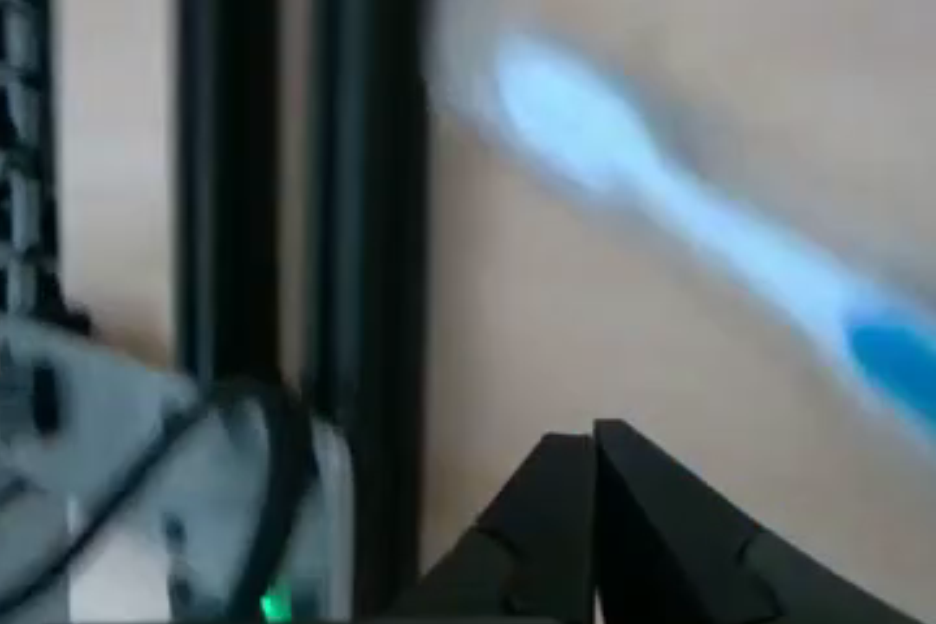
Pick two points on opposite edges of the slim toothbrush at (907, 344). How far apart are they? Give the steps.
True size ≈ 1.7 cm
Opposite edges: (869, 398), (930, 314)
Size in pixels = sqrt((930 - 869)^2 + (398 - 314)^2) = 104 px
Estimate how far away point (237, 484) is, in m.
0.215
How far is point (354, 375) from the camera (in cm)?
19.7
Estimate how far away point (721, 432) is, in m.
0.156
